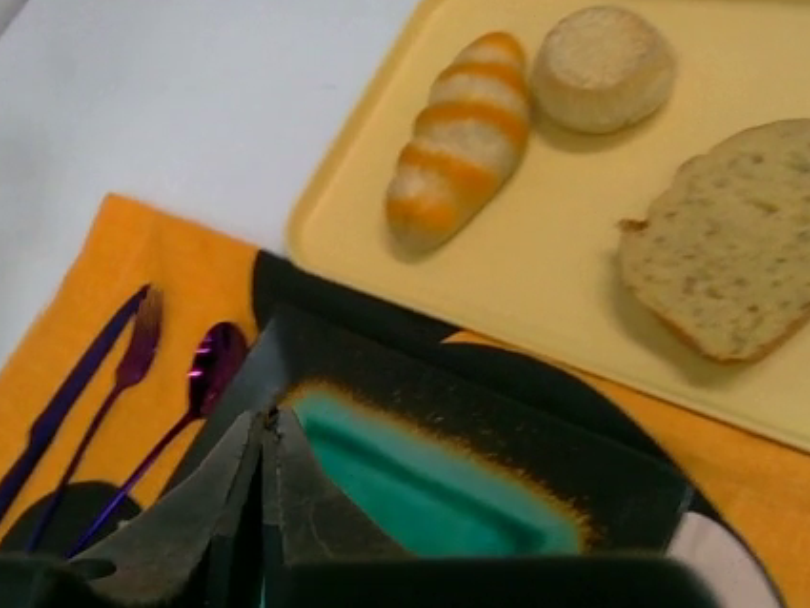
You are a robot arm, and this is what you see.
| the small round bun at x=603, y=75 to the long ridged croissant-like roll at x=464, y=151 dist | 0.071 meters |
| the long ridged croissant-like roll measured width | 0.055 meters |
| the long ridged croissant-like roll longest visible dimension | 0.125 meters |
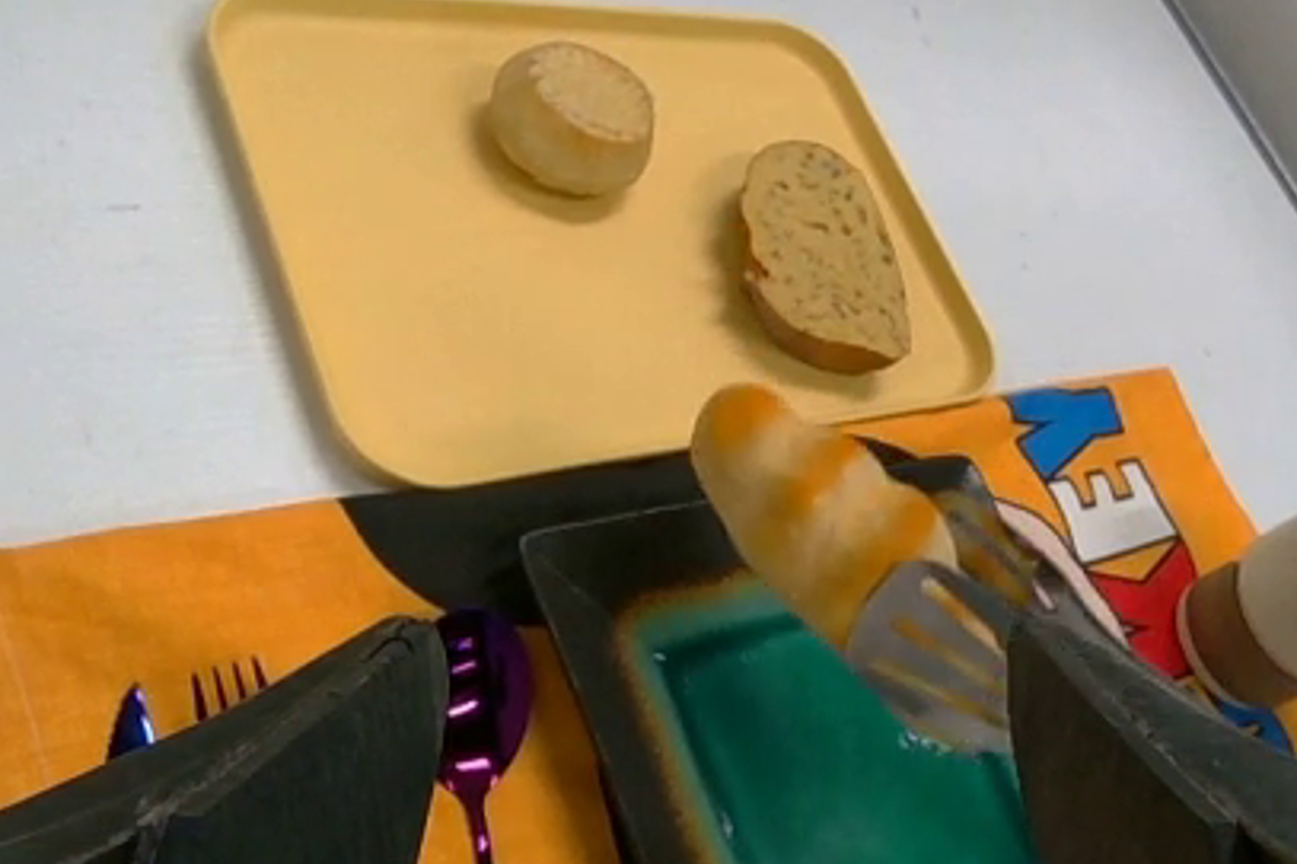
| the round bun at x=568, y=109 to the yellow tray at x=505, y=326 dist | 0.089 meters |
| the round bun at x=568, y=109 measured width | 0.063 meters |
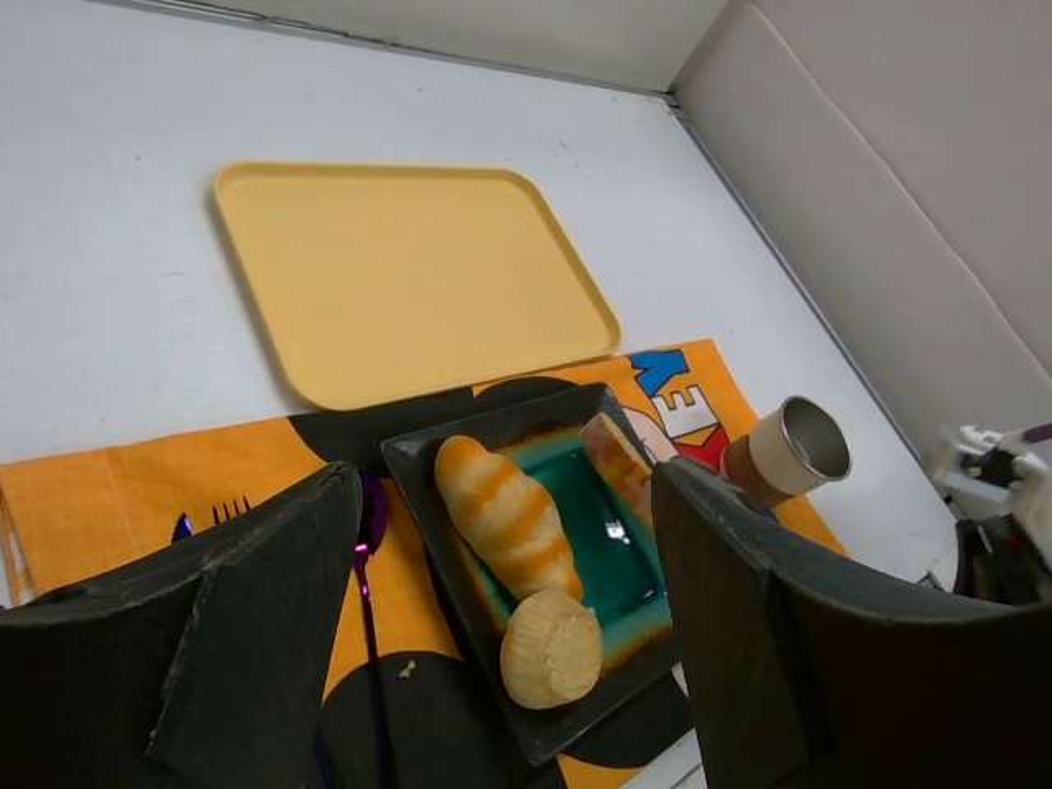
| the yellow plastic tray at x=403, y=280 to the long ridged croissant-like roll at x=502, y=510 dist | 0.213 meters |
